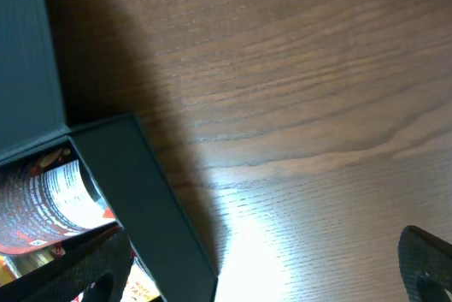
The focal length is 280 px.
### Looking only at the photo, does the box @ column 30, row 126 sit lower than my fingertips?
no

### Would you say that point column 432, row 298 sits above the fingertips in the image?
no

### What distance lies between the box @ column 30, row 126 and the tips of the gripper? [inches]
approximately 6.3 in

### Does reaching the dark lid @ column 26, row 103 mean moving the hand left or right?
left

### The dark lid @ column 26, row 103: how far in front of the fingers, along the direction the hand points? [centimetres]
approximately 8.9 cm

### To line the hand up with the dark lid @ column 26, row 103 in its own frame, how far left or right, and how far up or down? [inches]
5.6 in to the left, 1.0 in up

